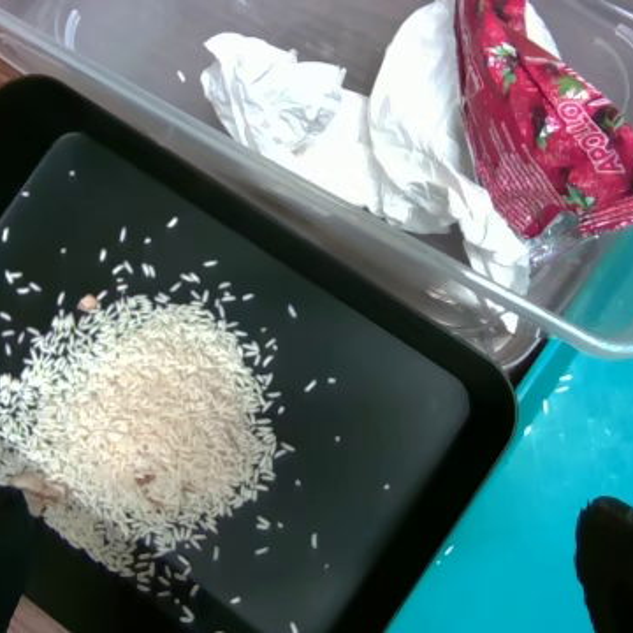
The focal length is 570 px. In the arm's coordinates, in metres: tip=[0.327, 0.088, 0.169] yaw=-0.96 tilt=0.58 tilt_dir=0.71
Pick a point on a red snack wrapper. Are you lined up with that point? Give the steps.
Red snack wrapper: pixel (565, 160)
Where the gripper would land: (330, 436)
Error right in the picture ≈ 0.088 m
Error up in the picture ≈ 0.106 m
Picture right, in the arm's axes = (cos(yaw), sin(yaw)) = (cos(-0.96), sin(-0.96)) = (0.574, -0.819)
Picture up, in the arm's axes = (-sin(yaw), cos(yaw)) = (0.819, 0.574)
Move = error right × picture right + error up × picture up = 0.088 × (0.574, -0.819) + 0.106 × (0.819, 0.574) = (0.137, -0.011) m
Target = tip + move = (0.327, 0.088) + (0.137, -0.011) = (0.464, 0.077) m
Length of the move = √(0.137² + (-0.011)²) = 0.137 m
Lined up (within 0.02 m)? 0.137 ≥ 0.02, so no
